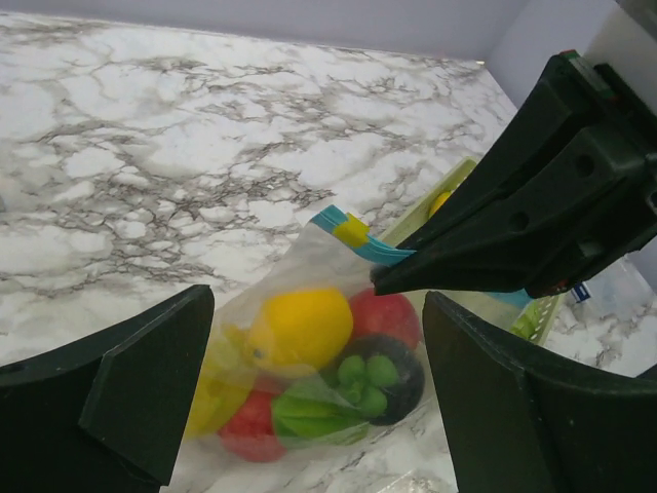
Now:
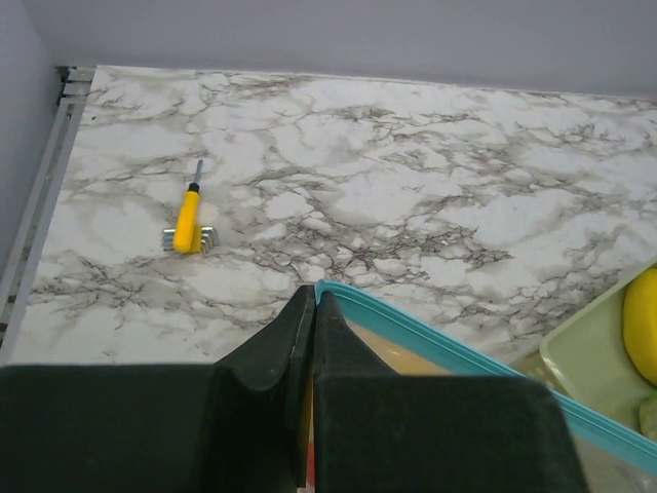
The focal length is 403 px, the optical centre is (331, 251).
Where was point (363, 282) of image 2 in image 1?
[191, 233]
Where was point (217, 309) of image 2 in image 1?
[12, 282]
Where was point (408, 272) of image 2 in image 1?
[236, 218]
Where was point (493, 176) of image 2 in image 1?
[311, 123]
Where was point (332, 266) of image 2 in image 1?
[153, 220]
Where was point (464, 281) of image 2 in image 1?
[293, 220]
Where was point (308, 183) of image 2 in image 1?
[116, 137]
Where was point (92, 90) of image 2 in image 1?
out of view
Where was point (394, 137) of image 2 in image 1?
[209, 88]
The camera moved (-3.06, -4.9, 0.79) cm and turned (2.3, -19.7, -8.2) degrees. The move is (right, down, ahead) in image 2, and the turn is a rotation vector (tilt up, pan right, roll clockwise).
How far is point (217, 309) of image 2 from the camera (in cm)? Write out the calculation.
Same point in image 1: (12, 282)
Lens distortion: small
Corrected for the turn = (12, 282) rotated by (-2.3, 19.7, 8.2) degrees = (192, 262)
Parallax in y = 262 - 309 = -47 px
Pixels from centre = 262 - 251 = 11 px
Depth = (focal length * move down - pixels from centre * move ahead) / parallax = (403 * (-4.9) - 11 * 0.79) / (-47) = (-1974.7 - 8.69) / (-47) = -1983.39 / (-47) = 42.2 cm
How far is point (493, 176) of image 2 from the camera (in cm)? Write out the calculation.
Same point in image 1: (311, 123)
Lens distortion: small
Corrected for the turn = (311, 123) rotated by (-2.3, 19.7, 8.2) degrees = (471, 143)
Parallax in y = 143 - 176 = -33 px
Pixels from centre = 143 - 251 = -108 px
Depth = (focal length * move down - pixels from centre * move ahead) / parallax = (403 * (-4.9) - (-108) * 0.79) / (-33) = (-1974.7 - (-85.32)) / (-33) = -1889.38 / (-33) = 57.3 cm
